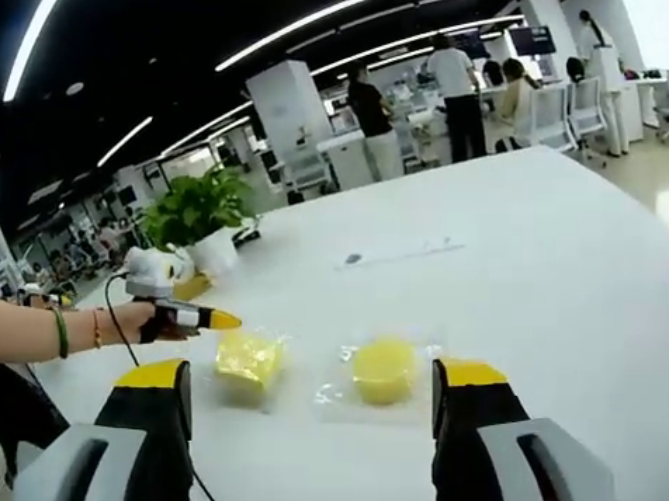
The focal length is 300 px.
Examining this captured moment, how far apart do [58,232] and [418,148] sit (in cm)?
614.7

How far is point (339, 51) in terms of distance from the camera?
5.104m

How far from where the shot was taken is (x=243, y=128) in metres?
5.056

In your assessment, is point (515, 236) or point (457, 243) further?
point (457, 243)

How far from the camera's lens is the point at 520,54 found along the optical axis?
7.553 feet

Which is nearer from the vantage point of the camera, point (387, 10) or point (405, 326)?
point (405, 326)

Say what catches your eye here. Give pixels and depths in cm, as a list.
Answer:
- white table (562,267): 37.1 cm
- round block (384,368): 31.6 cm
- square block (246,358): 40.2 cm
- potted plant (197,214): 72.8 cm

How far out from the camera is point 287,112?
4954 mm

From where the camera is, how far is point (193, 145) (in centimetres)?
489.6

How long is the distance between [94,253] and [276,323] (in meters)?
5.697

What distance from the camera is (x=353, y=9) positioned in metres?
3.616

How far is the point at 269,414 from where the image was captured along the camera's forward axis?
1.134ft

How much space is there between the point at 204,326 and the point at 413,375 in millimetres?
292

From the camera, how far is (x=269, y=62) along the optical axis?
464.5 centimetres

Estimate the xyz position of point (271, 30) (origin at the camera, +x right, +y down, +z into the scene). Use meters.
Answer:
(-0.768, -2.895, 3.051)

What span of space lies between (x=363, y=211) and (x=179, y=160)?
5343 mm

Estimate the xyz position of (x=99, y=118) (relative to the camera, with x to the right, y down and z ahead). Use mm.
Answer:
(-3342, -1863, 2936)
